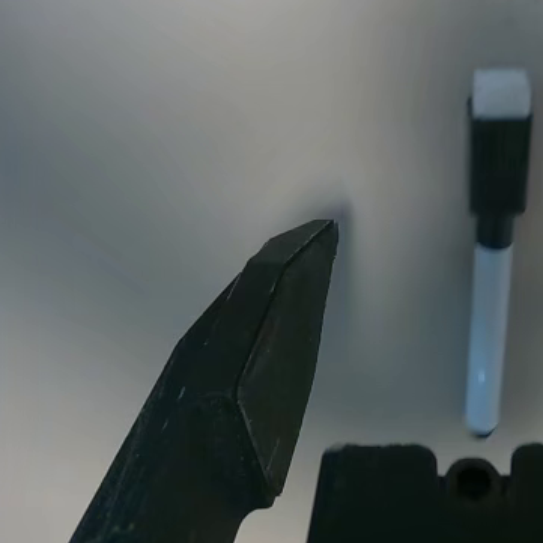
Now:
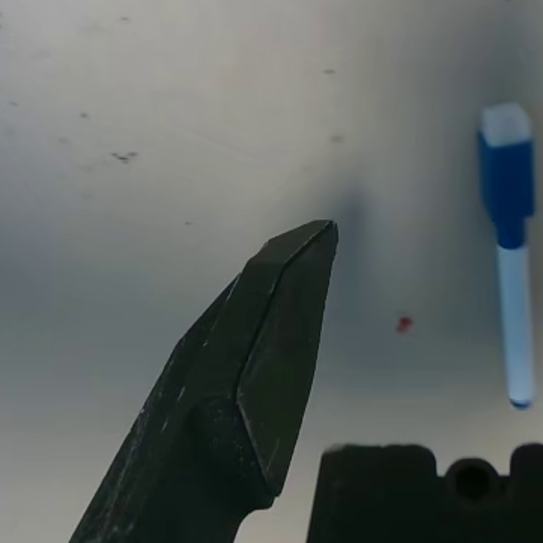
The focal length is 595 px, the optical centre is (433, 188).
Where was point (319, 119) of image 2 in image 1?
out of view
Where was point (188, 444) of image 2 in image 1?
on the gripper
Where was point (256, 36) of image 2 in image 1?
out of view
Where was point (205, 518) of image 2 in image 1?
on the gripper
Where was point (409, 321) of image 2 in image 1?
out of view
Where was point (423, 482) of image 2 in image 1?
on the gripper
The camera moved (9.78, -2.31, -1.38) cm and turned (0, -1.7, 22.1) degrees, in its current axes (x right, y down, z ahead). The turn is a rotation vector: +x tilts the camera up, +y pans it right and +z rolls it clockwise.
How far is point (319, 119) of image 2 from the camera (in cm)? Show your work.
In image 1: out of view, so can't triangulate
Depth ≈ 14.2 cm
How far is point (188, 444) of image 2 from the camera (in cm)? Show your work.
In image 1: it moves with the camera, so can't triangulate
Depth ≈ 7.1 cm
